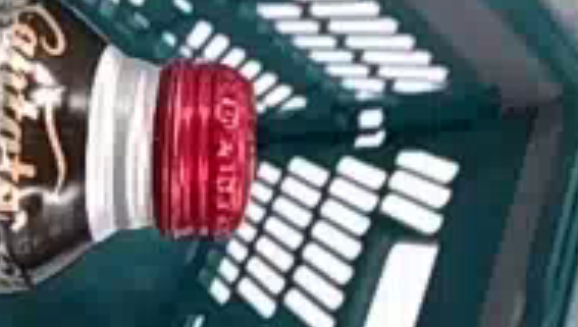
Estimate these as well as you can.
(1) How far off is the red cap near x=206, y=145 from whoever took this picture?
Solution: 14.6 cm.
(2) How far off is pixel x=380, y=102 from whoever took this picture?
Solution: 36.8 cm.
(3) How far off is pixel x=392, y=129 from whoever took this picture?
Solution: 38.2 cm.
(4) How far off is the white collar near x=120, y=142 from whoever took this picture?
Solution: 14.3 cm.
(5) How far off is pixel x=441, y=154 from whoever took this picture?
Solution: 34.7 cm.
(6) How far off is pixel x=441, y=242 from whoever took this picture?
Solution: 31.9 cm.
